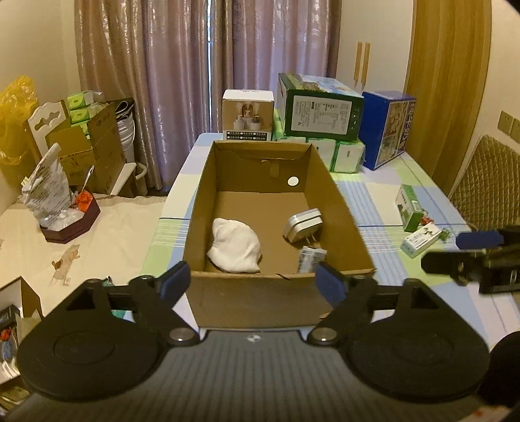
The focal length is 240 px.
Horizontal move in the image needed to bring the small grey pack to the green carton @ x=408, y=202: right.
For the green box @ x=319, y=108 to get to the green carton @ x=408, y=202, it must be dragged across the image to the right.
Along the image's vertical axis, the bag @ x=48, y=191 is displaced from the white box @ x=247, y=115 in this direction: down.
